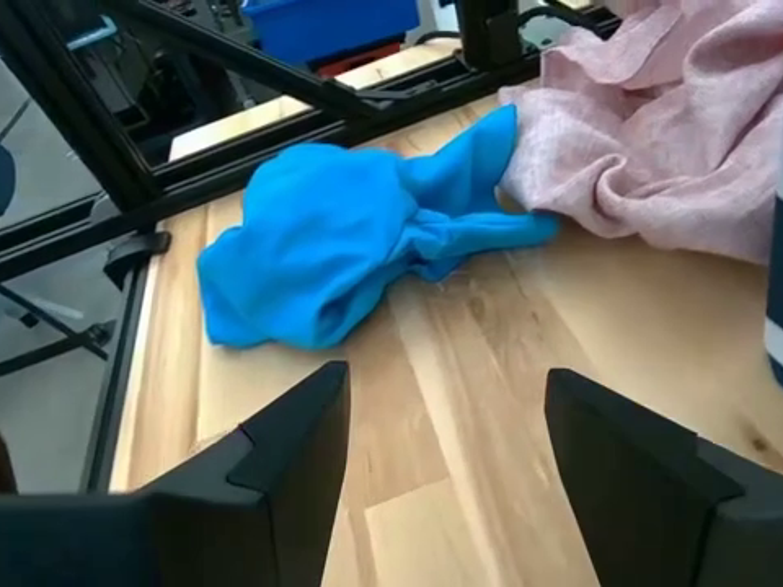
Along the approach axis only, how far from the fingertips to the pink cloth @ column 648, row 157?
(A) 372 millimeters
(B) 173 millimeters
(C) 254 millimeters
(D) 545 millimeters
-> (C) 254 millimeters
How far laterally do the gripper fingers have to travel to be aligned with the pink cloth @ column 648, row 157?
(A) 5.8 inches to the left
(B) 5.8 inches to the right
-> (B) 5.8 inches to the right
